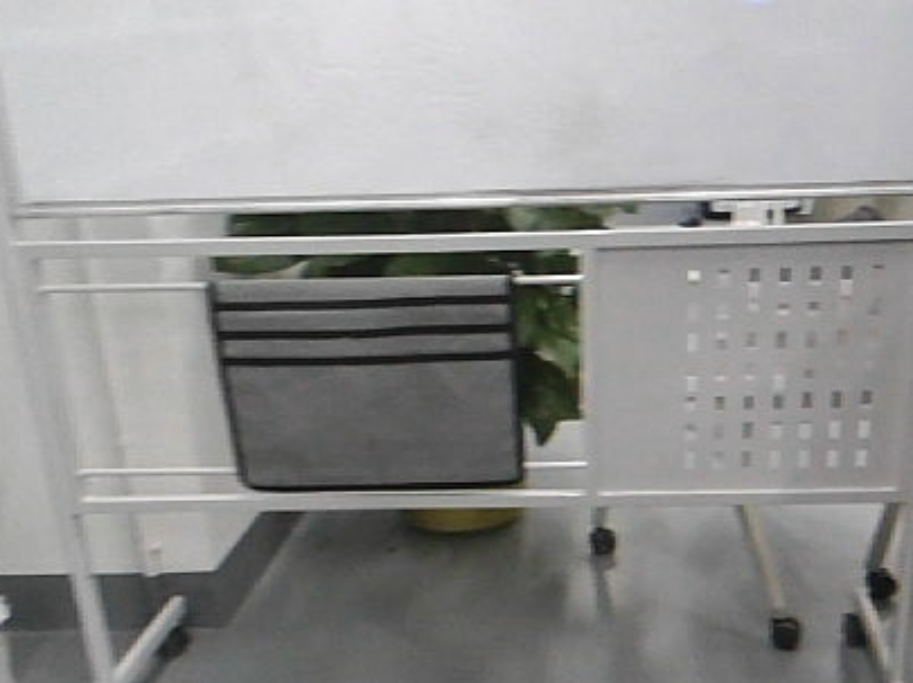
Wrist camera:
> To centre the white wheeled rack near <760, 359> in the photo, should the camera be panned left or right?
right
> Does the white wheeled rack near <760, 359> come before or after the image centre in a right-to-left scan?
before
